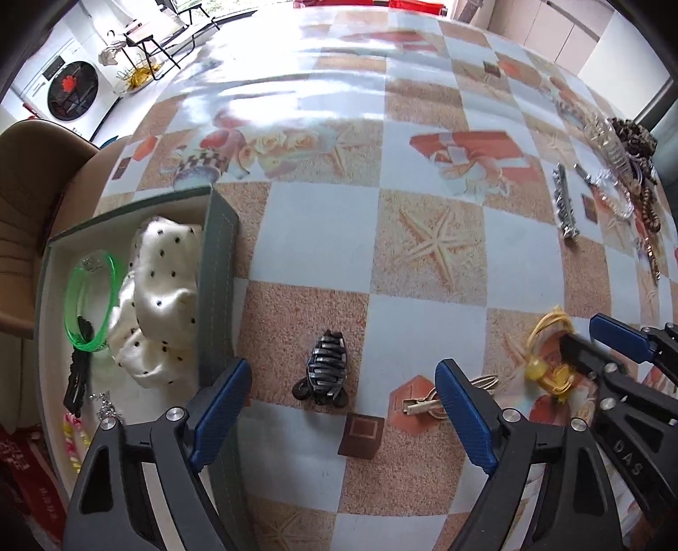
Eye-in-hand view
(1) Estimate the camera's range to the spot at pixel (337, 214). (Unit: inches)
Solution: About 5.6 in from the camera.
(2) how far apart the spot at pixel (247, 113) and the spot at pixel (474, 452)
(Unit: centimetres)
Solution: Just about 25.0 cm.
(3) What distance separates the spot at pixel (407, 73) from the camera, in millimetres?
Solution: The depth is 169 mm.
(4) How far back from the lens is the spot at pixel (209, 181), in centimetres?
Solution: I'd say 15.4 cm.
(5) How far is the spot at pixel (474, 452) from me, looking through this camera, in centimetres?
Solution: Close to 6.5 cm.
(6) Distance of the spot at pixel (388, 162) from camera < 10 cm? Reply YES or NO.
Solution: NO.
